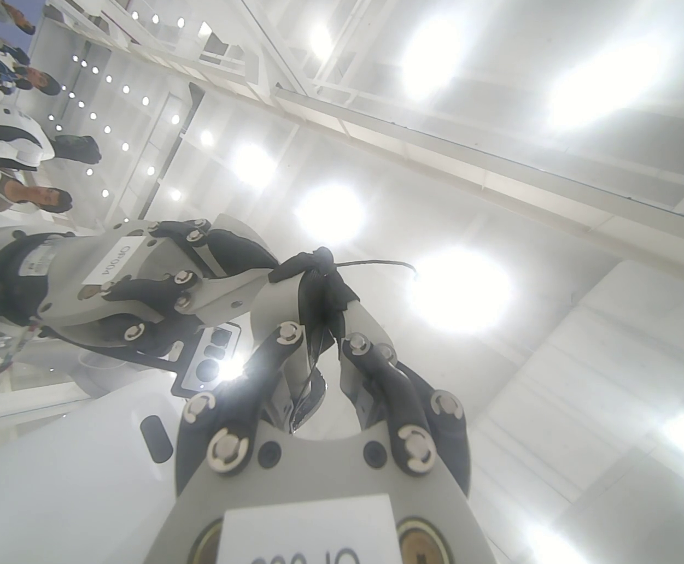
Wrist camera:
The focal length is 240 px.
Measured point to point, the surface at [310, 90] and the surface at [126, 188] are 450 cm apart.
Measured from the camera, the surface at [126, 188] sits behind the surface at [59, 553] by 489 cm.
Between the surface at [611, 400] and the surface at [310, 90], the object deeper in the scene is the surface at [310, 90].
The surface at [303, 52] and the surface at [611, 400] are 746 cm apart.
